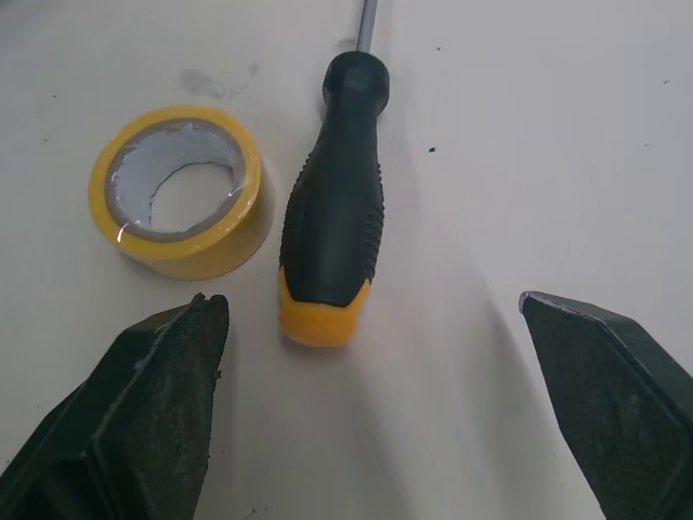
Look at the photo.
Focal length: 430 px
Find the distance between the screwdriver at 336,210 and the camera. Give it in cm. Approximately 9.7 centimeters.
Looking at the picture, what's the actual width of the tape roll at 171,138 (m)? About 0.044 meters across.
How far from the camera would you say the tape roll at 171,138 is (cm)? It's roughly 11.3 centimeters from the lens.
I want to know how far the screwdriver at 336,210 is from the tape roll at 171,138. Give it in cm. Close to 5.2 centimeters.
